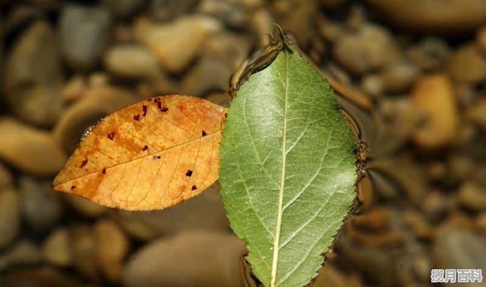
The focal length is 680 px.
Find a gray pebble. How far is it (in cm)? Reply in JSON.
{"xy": [83, 34], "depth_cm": 21.8}
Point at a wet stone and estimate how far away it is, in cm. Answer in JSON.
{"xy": [177, 36], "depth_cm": 21.8}
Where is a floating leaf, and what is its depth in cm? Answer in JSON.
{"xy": [147, 155], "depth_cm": 19.5}
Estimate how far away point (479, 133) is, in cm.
21.4
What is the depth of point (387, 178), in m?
0.211
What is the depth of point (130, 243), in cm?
21.6
